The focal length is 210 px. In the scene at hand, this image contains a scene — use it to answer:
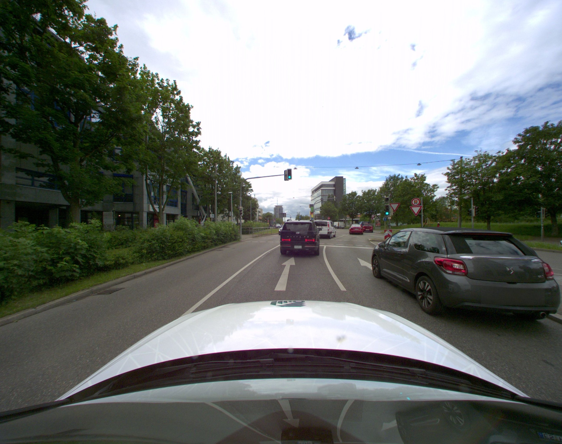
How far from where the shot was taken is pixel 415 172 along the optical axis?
3718 centimetres

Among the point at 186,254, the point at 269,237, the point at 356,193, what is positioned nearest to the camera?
the point at 186,254

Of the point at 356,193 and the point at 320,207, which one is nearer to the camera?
the point at 356,193

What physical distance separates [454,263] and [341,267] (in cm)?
437

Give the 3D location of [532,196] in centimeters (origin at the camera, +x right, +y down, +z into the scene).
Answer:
(3083, -292, 2619)

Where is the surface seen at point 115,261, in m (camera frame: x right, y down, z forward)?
(-5.63, 1.32, 6.97)

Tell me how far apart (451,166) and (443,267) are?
107 ft

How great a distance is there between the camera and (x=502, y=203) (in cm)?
2477

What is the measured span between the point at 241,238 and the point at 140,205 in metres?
12.1

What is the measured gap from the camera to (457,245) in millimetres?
3247

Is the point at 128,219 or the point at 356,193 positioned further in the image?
the point at 356,193

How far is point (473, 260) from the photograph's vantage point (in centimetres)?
295

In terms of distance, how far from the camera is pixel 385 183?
2106 inches

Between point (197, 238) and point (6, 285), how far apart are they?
25.2 feet

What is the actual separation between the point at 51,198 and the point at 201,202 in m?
18.9

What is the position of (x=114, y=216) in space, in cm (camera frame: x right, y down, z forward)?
(-1582, -42, 1948)

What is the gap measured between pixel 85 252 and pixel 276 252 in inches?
288

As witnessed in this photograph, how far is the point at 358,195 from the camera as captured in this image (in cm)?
5615

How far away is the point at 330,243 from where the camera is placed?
54.3ft

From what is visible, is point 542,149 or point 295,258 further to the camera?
point 542,149

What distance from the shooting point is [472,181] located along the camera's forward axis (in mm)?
24992

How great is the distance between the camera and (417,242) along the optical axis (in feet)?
13.6

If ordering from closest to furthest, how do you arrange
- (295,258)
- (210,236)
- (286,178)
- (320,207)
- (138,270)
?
(138,270), (295,258), (210,236), (286,178), (320,207)
